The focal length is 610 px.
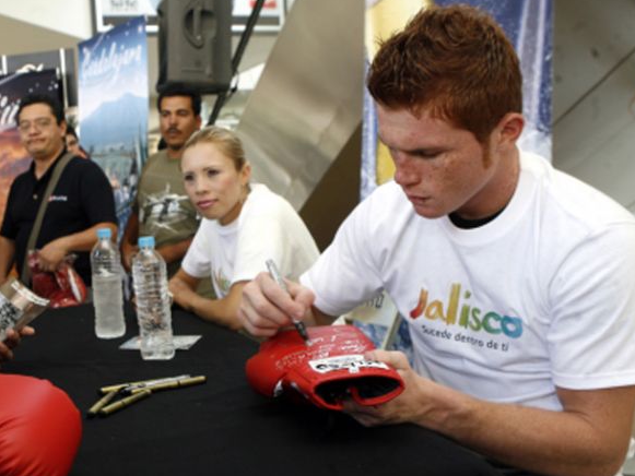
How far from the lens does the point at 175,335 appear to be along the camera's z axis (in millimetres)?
1554

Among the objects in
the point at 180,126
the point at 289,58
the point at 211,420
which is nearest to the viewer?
the point at 211,420

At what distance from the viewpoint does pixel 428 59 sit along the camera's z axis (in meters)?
1.07

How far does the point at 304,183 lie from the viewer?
3.84m

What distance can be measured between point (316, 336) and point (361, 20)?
2.69m

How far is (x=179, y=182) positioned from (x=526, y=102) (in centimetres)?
163

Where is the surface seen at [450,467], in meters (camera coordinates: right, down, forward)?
(0.17, 0.30, 0.81)

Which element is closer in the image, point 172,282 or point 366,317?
point 172,282

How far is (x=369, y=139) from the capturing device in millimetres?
2694

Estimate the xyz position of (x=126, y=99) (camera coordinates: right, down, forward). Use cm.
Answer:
(-116, -84, 368)

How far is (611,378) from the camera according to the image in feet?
3.34

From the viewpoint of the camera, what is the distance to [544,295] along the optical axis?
112 centimetres

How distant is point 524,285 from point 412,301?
0.25m

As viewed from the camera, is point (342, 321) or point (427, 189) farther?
point (342, 321)

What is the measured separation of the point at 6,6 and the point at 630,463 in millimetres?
6523

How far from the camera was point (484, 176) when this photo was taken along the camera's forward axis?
45.1 inches

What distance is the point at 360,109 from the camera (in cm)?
351

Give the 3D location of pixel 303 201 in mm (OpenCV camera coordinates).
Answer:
(-90, -230, 3846)

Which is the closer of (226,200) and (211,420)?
(211,420)

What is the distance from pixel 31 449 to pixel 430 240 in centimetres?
86

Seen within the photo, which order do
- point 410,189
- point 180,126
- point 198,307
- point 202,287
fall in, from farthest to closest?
point 180,126 > point 202,287 > point 198,307 > point 410,189

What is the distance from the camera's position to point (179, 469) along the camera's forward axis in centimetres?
80

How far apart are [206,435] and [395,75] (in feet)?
2.22
